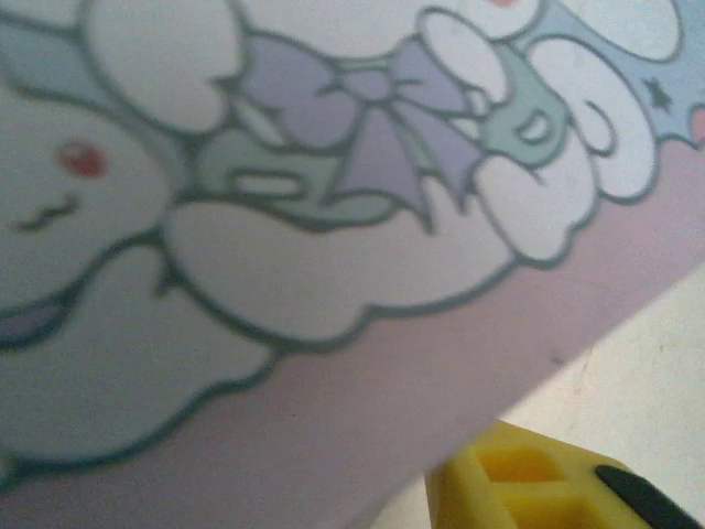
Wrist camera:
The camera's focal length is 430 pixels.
- From the camera, how far is the spot at pixel (587, 388)? Reply in plain English.
- About 147 millimeters.
- Range to the spot at pixel (665, 419)? Reply in plain English.
- About 163 millimeters.
- How far away from the viewer does the spot at pixel (593, 379) sit? Reply in plain English.
- Close to 150 millimeters.
- How far from the camera would you say the spot at pixel (662, 326) is? Reply in plain English.
- Close to 178 millimeters.
- Taking depth into account, what's the distance between the spot at pixel (670, 428) and the spot at pixel (587, 388)? Reply in plain English.
- approx 48 millimeters
